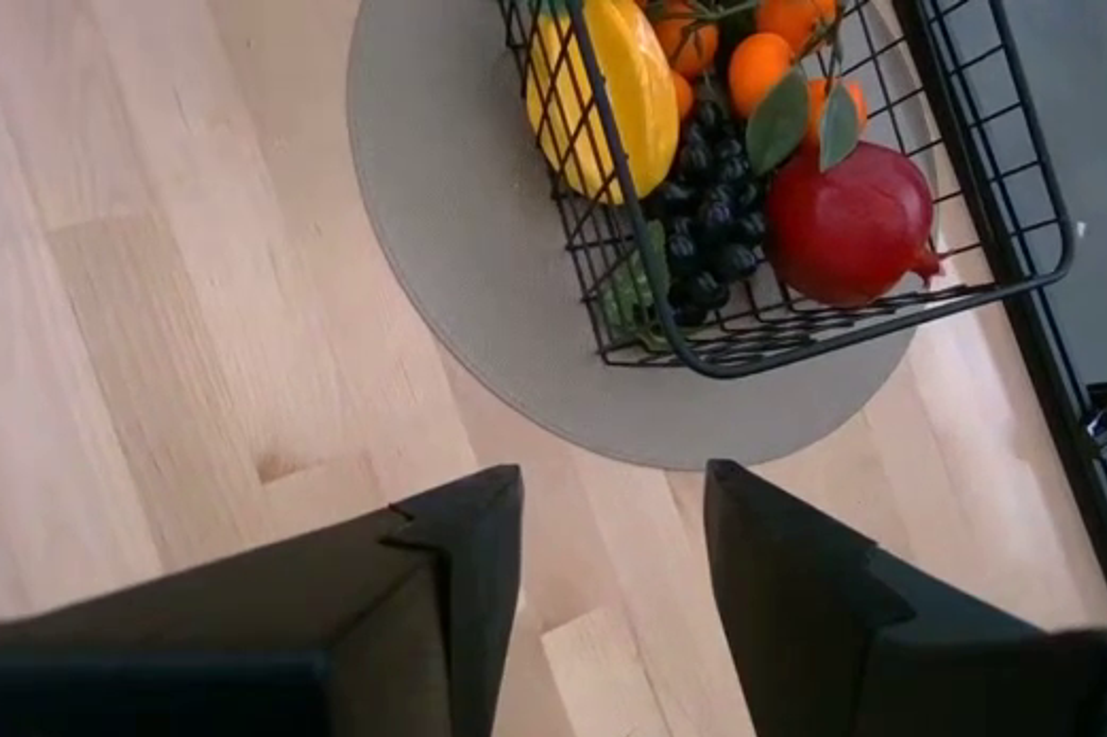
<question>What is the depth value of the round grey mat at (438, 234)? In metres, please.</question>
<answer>0.34</answer>
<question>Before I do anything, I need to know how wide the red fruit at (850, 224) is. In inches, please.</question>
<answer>3</answer>
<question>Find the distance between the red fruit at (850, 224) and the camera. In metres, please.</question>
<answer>0.33</answer>
